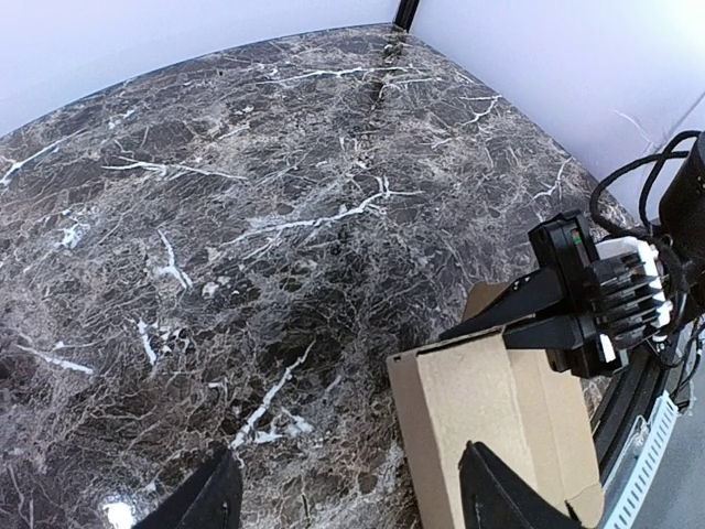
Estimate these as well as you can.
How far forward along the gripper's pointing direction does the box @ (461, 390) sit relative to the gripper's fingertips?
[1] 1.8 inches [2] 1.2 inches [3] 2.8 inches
3
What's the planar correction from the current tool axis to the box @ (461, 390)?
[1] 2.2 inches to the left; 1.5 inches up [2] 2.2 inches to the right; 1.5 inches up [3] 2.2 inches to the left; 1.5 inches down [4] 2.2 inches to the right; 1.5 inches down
4
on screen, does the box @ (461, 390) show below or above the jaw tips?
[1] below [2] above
2
